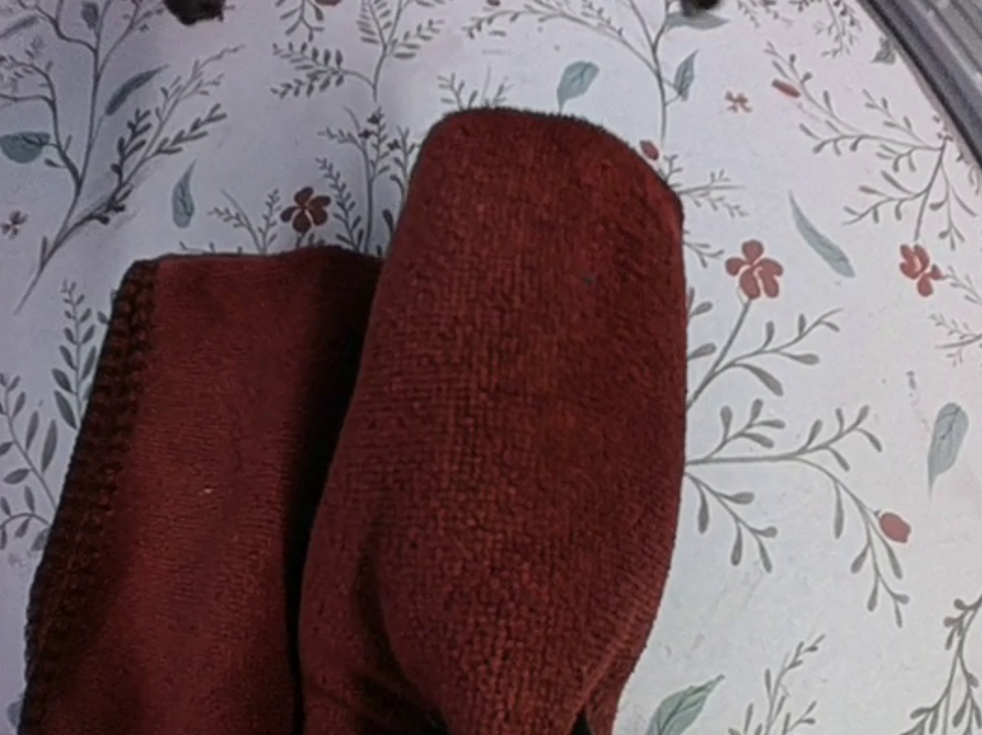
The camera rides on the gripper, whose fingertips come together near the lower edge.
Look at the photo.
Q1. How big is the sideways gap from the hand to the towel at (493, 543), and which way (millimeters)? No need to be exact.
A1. 2 millimeters left

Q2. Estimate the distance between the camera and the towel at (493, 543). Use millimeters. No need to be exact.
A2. 75 millimeters

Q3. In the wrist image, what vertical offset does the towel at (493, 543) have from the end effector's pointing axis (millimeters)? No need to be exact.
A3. 40 millimeters up

